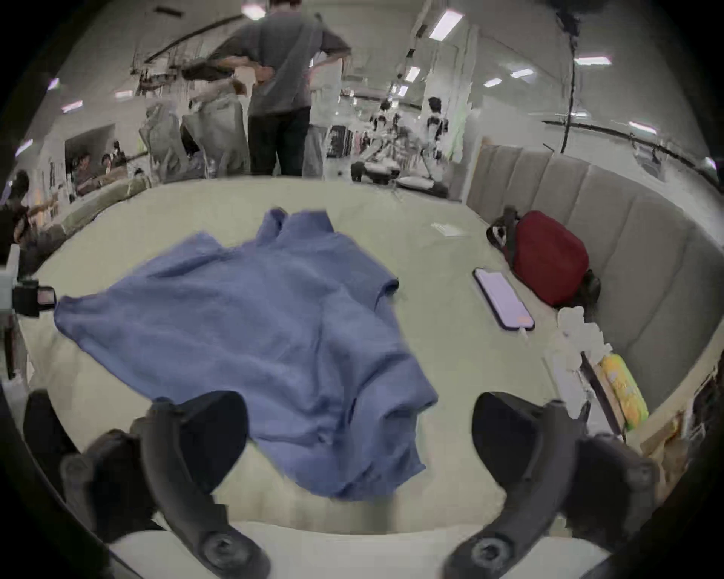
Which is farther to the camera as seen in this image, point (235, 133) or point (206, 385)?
point (235, 133)

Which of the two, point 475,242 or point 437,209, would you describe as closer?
point 475,242

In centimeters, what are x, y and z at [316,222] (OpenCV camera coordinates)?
(-9.3, -13.8, 42.2)

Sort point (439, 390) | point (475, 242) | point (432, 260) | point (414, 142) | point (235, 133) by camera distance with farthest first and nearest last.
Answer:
point (414, 142) > point (235, 133) > point (475, 242) > point (432, 260) > point (439, 390)

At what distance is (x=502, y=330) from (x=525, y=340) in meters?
0.046

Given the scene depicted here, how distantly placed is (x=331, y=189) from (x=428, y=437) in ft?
2.754

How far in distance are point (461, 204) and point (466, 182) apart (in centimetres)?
215.9

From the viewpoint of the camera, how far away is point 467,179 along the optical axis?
2.504 metres

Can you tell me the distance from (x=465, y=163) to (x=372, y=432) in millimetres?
3440

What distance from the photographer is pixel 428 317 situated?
0.287m

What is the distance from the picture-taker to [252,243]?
356 mm

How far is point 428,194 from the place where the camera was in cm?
256.6

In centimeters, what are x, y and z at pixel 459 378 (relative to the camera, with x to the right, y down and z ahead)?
(11.0, 10.0, 21.4)

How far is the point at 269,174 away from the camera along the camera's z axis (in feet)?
3.255

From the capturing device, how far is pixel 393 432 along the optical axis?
15.1 cm

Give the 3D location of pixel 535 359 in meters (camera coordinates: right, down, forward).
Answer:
(0.255, 0.103, 0.237)

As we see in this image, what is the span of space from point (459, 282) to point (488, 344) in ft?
0.468

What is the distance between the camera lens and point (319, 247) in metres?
0.363

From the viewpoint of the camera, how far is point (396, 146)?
10.400 ft

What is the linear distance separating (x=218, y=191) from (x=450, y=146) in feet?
10.967

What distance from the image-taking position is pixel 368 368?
0.177m

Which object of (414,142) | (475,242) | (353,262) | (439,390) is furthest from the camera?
(414,142)

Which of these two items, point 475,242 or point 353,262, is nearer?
point 353,262
